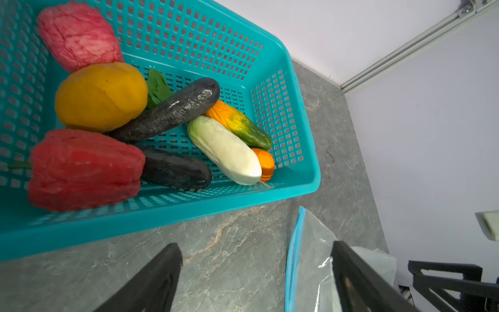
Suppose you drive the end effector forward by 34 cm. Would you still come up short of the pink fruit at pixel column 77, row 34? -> No
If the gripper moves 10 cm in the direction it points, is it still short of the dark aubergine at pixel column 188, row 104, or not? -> Yes
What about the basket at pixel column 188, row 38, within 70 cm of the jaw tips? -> Yes
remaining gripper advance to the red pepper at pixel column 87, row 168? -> 5.8 cm
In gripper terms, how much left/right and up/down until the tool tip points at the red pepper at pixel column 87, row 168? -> Left: 12.8 cm, then up: 1.7 cm
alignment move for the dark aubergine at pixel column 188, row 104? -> Left: 8.3 cm, then up: 3.8 cm
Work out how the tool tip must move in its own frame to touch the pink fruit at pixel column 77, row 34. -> Left: 17.0 cm, then up: 10.9 cm, then forward: 14.3 cm
